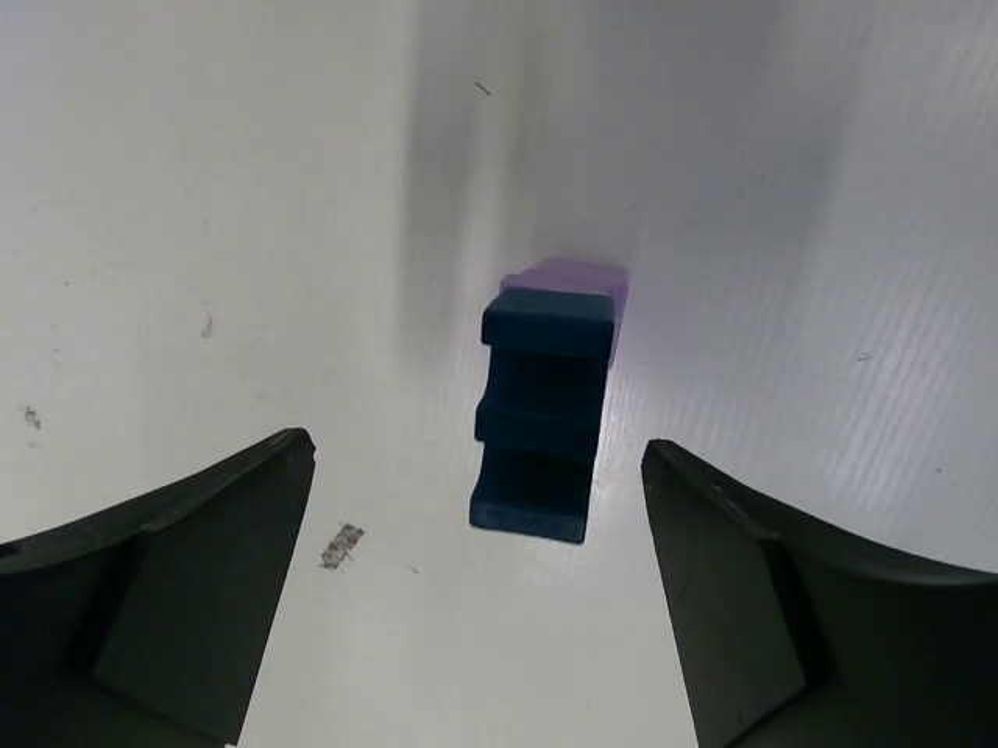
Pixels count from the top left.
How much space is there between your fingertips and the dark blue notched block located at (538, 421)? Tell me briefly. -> It measures 0.7 inches.
